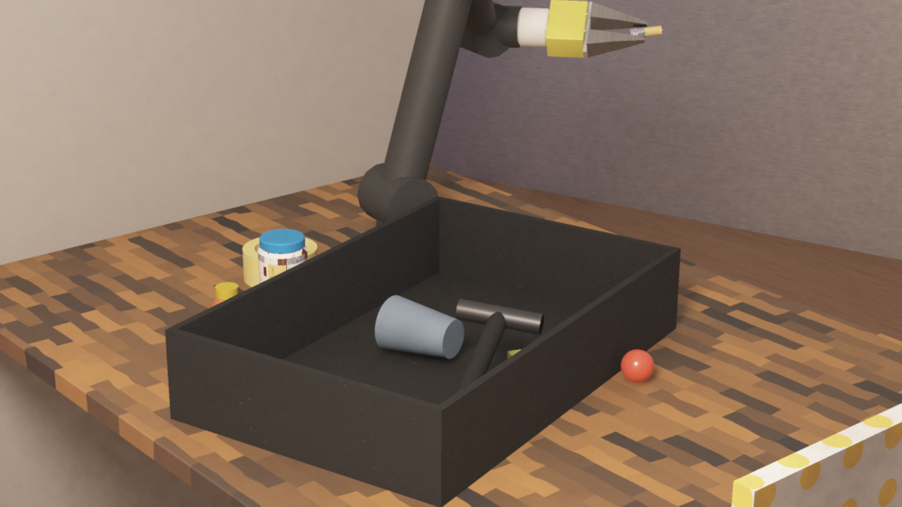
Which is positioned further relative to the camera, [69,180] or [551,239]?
[69,180]

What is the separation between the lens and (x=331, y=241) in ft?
8.58

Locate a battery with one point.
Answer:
[647,31]

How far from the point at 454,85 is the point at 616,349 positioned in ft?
9.37

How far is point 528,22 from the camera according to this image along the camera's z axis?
2.65 metres

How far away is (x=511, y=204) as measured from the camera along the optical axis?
9.149ft

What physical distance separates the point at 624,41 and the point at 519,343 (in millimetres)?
635

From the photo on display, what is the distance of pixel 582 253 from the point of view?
2.33 m

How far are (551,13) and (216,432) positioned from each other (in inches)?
39.52

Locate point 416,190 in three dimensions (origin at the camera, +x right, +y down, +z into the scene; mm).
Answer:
(-51, -94, 2445)

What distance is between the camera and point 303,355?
2.20 m

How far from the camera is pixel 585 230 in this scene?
91.35 inches

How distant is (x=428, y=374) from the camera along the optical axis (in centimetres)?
214.7

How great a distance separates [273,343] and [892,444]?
104.0 cm

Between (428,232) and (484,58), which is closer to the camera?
(428,232)

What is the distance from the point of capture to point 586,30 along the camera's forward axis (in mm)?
2651

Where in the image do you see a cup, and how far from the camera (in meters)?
(417, 329), 2.153 meters

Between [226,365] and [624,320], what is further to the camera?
[624,320]

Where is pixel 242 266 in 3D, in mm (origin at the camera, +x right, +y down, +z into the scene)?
(-319, 20, 2514)
